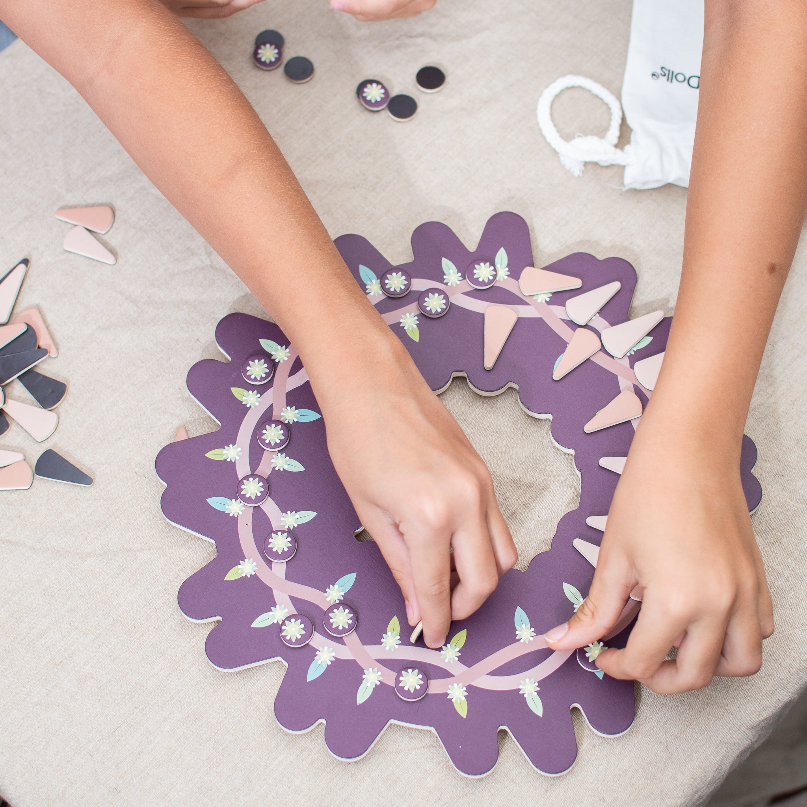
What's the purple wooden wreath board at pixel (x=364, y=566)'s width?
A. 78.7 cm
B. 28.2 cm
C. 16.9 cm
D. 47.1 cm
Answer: B
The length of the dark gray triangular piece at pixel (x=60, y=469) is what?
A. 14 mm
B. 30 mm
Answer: B
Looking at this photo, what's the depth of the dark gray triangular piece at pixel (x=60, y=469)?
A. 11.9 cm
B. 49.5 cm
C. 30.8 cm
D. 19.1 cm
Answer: B
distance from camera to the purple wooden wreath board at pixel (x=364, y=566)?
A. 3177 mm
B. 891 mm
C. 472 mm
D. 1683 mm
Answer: C
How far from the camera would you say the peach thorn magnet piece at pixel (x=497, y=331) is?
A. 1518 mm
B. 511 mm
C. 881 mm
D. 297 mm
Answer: B
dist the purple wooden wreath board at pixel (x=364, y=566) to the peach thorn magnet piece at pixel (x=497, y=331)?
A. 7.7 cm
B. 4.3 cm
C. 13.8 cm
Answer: C
